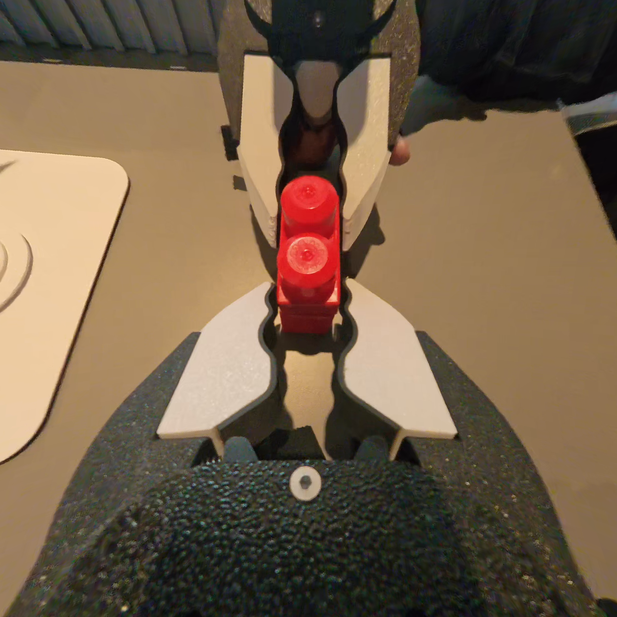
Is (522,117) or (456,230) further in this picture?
(522,117)

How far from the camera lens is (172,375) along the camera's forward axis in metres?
0.076

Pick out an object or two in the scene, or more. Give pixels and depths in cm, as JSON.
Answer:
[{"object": "table", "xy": [467, 267], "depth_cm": 20.3}, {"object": "cream board", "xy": [50, 267], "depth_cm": 18.2}, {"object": "red two-stud mega block", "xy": [308, 247], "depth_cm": 11.0}]

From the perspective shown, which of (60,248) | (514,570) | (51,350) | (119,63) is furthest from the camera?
(119,63)

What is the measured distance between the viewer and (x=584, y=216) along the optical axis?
226mm

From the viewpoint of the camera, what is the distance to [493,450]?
5.8 cm

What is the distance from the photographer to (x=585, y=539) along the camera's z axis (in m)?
0.147

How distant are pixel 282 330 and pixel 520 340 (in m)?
0.169

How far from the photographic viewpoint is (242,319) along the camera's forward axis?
0.098 meters

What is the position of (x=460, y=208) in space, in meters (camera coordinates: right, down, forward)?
(0.131, -0.086, 0.223)

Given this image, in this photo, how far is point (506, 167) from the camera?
24.2 centimetres

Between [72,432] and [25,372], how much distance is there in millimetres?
49

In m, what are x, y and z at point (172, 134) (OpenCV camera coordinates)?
(-0.123, -0.157, 0.234)

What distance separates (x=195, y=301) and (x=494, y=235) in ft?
0.797

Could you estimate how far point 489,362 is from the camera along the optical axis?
0.178 m

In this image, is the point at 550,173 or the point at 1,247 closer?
the point at 1,247

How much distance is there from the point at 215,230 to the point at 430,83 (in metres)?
0.279

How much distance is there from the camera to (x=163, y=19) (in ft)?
0.816
